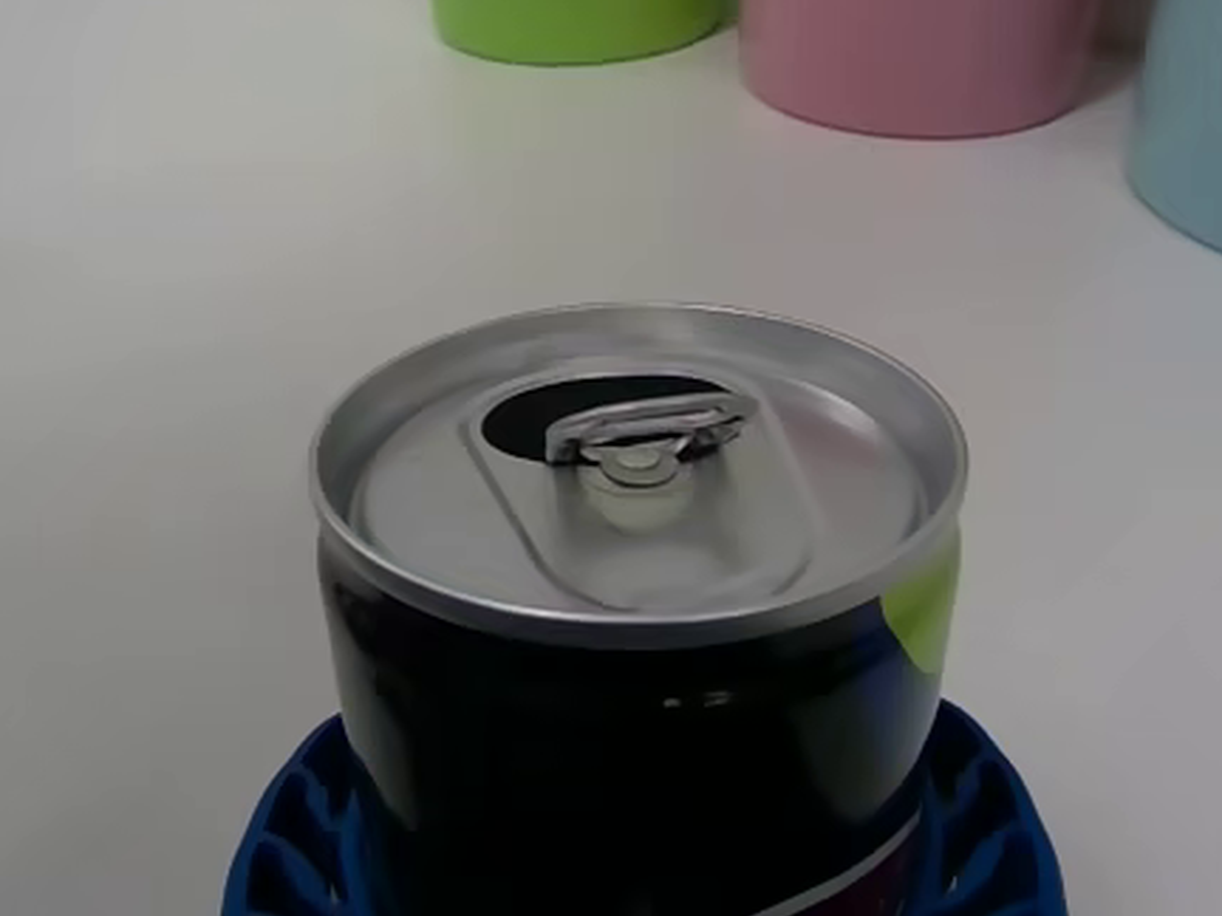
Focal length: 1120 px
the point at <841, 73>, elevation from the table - 2.3 centimetres
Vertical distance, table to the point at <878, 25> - 4.3 centimetres
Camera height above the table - 18.1 centimetres
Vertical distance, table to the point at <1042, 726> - 0.0 centimetres
